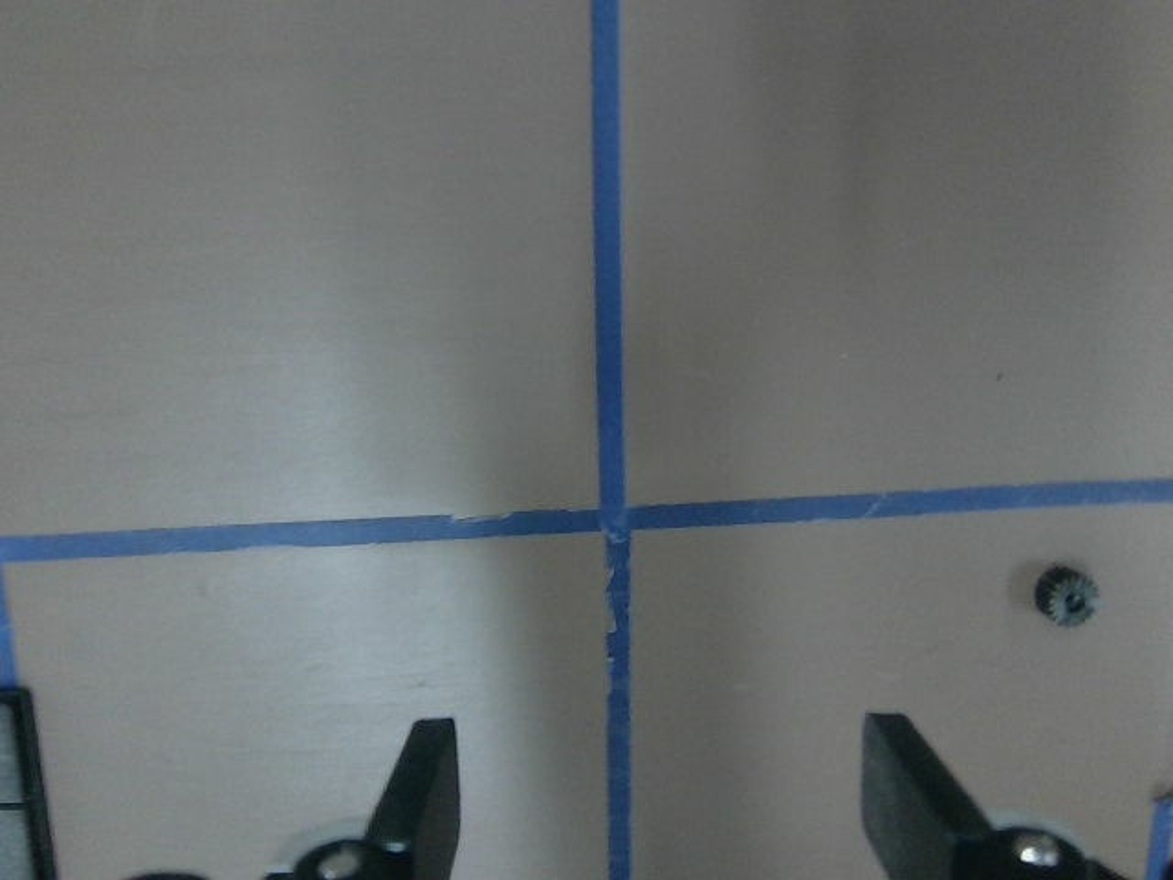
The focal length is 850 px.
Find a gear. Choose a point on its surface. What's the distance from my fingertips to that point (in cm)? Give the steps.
Where the fingertips would meet: at (657, 748), depth ≈ 16.0 cm
Gear: at (1065, 594), depth ≈ 32.3 cm
Ahead = object depth − fingertip depth = 32.3 − 16.0 = 16.3 cm
Right of the fingertips ≈ 16.8 cm
Down from the fingertips ≈ 0.0 cm
Distance = √(ahead² + right² + down²) = √(16.3² + 16.8² + 0.0²) = 23.4 cm
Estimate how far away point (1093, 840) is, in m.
0.35
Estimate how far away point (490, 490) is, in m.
0.31
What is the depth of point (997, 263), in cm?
30.4
